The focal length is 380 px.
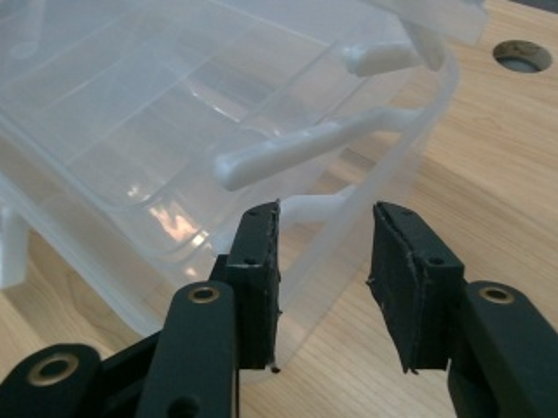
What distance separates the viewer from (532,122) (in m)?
0.287

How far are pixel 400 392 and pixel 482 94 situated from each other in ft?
0.820

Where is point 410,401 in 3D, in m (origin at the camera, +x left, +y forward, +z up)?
(-0.067, 0.189, -0.098)

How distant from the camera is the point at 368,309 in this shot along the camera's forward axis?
21.8cm

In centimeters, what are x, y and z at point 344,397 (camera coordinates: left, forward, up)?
(-3.4, 19.3, -9.7)

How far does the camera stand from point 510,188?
254 millimetres

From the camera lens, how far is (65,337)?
227 mm

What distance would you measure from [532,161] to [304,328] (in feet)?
0.675

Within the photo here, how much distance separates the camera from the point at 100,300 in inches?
9.44

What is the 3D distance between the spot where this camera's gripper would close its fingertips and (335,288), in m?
0.118

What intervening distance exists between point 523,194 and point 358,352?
0.522ft

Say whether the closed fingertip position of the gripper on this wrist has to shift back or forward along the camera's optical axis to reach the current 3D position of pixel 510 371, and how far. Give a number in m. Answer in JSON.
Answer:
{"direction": "back", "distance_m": 0.061}

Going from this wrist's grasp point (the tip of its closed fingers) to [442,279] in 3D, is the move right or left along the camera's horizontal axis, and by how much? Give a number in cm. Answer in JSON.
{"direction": "right", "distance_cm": 1.9}

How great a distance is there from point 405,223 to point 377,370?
13.7cm

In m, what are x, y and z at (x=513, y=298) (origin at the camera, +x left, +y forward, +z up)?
(-0.043, 0.067, -0.016)

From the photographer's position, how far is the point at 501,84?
0.316 m

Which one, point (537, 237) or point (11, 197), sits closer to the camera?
point (11, 197)

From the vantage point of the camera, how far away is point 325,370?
0.661 ft

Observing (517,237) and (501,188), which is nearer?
(517,237)

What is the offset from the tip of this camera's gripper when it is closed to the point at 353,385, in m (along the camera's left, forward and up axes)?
(-0.025, 0.084, -0.086)

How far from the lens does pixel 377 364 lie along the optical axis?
0.200m

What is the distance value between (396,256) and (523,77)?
322mm

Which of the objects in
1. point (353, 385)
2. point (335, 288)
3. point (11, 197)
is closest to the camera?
point (11, 197)

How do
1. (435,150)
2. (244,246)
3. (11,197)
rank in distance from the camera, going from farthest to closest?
(435,150) > (11,197) > (244,246)

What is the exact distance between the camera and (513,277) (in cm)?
21.9

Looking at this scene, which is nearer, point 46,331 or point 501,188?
point 46,331

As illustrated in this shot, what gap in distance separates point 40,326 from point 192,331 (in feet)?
0.716
